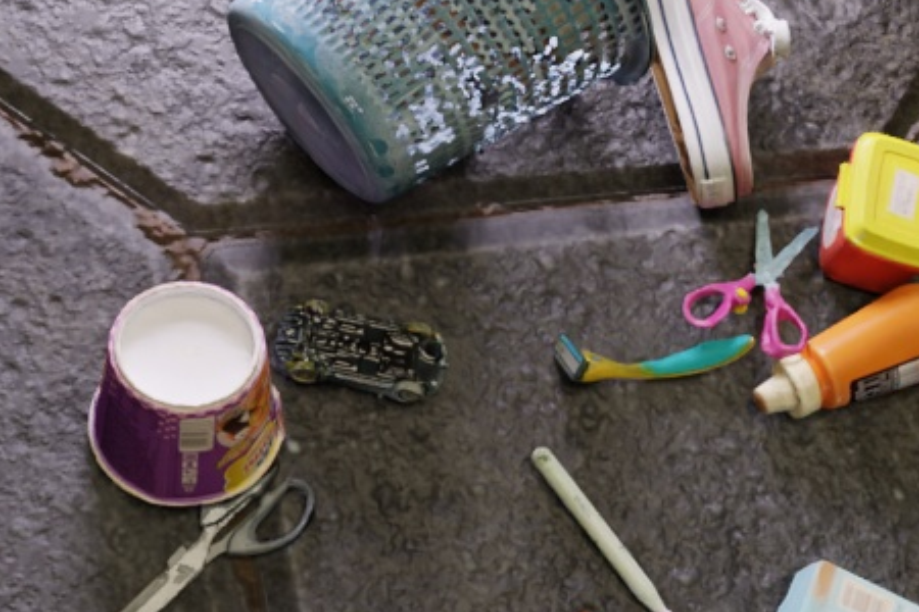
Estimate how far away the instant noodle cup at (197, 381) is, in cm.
106.6
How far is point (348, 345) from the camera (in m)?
1.133
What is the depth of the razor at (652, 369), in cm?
121.4
